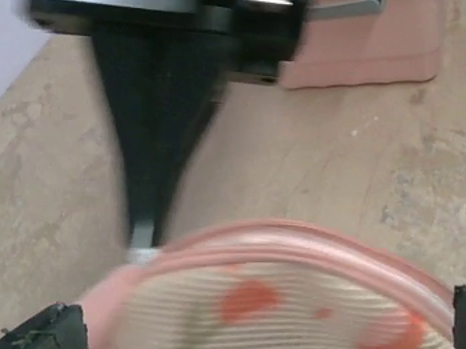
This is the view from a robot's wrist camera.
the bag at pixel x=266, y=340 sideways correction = 0.1 cm right
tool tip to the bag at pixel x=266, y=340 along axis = 6.1 cm
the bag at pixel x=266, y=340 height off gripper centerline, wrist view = 6.7 cm down
